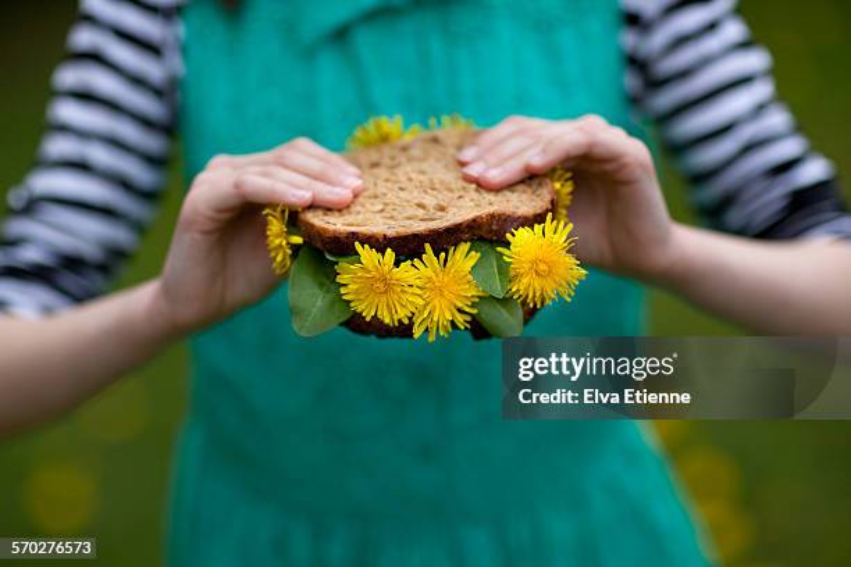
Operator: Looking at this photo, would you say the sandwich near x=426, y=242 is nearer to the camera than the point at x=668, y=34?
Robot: Yes
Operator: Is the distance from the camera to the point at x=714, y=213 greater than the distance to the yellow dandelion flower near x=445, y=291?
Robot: Yes
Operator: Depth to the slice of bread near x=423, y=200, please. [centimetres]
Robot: 58cm.
